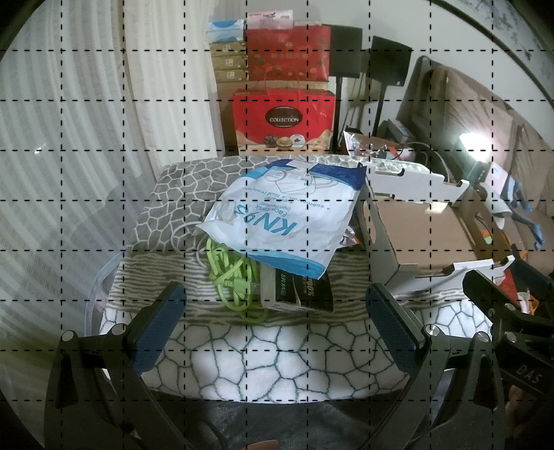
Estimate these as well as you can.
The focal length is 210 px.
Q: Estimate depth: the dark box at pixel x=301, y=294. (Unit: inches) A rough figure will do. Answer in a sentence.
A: The estimated depth of the dark box at pixel x=301, y=294 from the camera is 7 inches.
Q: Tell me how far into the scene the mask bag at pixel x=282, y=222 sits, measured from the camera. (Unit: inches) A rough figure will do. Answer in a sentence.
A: The scene depth at the mask bag at pixel x=282, y=222 is 8 inches.
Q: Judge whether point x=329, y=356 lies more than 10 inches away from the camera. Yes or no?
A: no
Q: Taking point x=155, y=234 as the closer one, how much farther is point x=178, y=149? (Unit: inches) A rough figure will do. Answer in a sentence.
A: Along the optical axis, point x=178, y=149 is offset behind point x=155, y=234 by 7 inches.
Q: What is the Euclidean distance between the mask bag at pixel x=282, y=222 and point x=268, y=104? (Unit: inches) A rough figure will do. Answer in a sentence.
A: Going straight from the mask bag at pixel x=282, y=222 to point x=268, y=104 covers 20 inches.
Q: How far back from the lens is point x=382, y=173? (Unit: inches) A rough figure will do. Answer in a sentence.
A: Point x=382, y=173 is at a depth of 11 inches.
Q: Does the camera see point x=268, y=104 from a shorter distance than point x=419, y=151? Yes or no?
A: yes
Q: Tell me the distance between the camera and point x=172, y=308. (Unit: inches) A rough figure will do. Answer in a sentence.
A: The scene depth at point x=172, y=308 is 3 inches.
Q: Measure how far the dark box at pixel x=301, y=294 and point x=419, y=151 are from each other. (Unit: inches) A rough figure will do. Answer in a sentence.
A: The 3D distance between the dark box at pixel x=301, y=294 and point x=419, y=151 comes to 34 inches.
